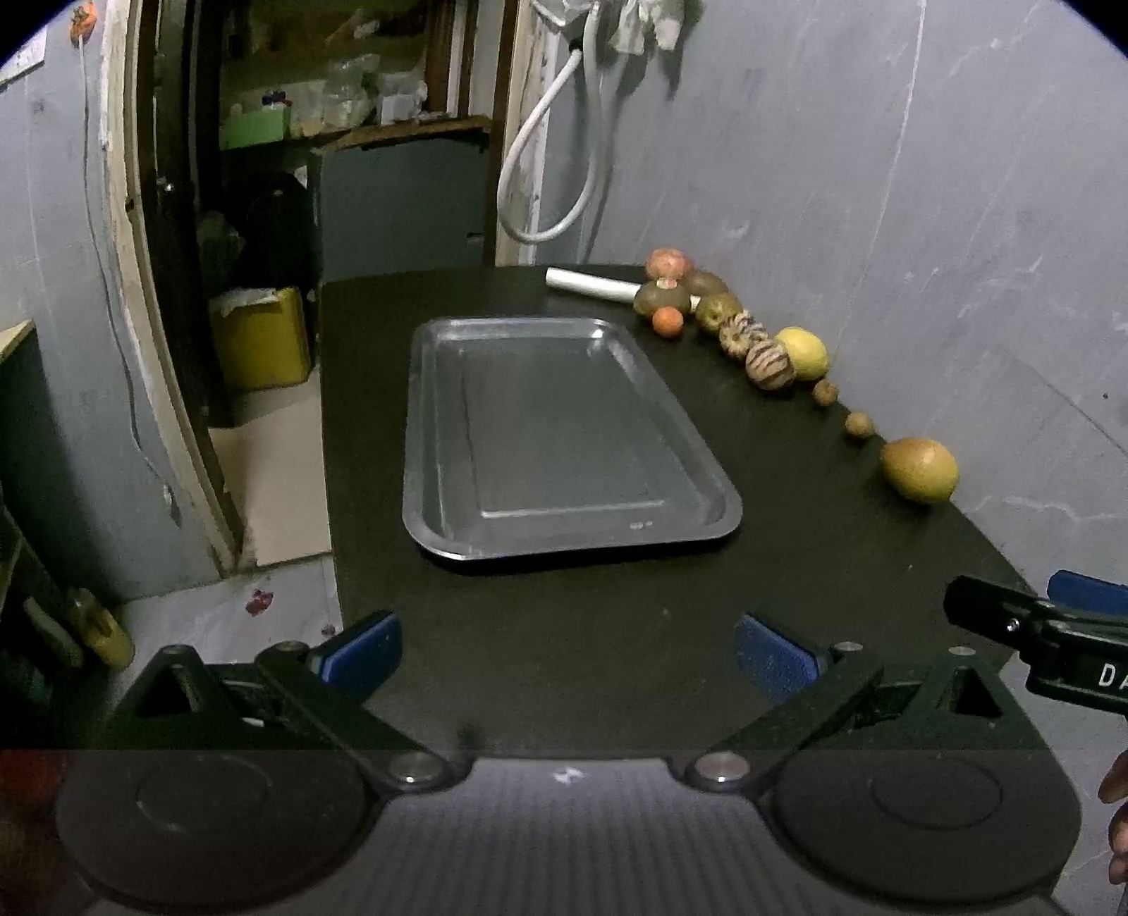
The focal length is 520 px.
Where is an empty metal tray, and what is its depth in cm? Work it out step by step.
Location: (565, 437)
Opposite edges: (405, 441), (699, 433)
Span in pixels = √((699 - 405)² + (441 - 433)²) = 294 px
Physical span ≈ 20.5 cm
Distance = focal length · physical span / span in pixels = 520 · 20.5 / 294 = 36.3 cm
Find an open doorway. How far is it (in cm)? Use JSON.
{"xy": [339, 177], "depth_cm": 93.3}
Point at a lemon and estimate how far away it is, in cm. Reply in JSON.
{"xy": [802, 353], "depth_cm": 46.4}
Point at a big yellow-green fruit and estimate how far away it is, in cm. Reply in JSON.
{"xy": [918, 469], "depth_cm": 34.3}
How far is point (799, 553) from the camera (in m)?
0.312
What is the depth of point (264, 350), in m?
1.490
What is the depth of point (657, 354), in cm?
49.6
